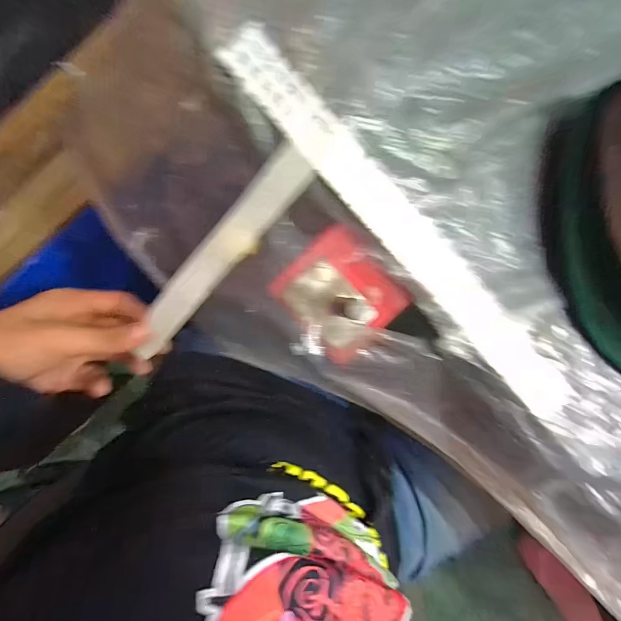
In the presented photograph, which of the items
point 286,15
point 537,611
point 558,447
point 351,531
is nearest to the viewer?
point 286,15

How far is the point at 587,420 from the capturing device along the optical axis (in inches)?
10.17

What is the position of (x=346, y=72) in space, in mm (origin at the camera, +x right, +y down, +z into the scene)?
(23, -149, 224)

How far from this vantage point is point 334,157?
230 millimetres

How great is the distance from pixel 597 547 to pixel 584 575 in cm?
4.0

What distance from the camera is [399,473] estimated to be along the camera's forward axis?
0.451 meters

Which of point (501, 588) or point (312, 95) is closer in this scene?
point (312, 95)

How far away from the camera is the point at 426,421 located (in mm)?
297

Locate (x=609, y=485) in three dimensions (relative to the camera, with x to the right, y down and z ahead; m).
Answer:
(0.222, 0.130, 0.266)

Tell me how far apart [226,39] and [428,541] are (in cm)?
54.4

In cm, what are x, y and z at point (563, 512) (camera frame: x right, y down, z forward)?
(20.0, 16.1, 28.4)

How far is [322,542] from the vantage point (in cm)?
26.2

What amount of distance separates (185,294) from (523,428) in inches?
10.42

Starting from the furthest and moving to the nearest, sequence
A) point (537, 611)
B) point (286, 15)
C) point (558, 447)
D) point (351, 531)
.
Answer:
point (537, 611) > point (351, 531) > point (558, 447) > point (286, 15)

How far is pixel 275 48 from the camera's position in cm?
21.9

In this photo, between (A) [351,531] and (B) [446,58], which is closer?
(B) [446,58]

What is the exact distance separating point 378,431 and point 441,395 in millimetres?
193

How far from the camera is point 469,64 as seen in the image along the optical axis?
0.751ft

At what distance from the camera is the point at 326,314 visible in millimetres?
262

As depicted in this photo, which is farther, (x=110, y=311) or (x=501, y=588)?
(x=501, y=588)

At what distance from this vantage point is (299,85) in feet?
0.730

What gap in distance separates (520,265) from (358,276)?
0.109 meters

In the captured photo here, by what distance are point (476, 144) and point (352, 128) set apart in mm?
82
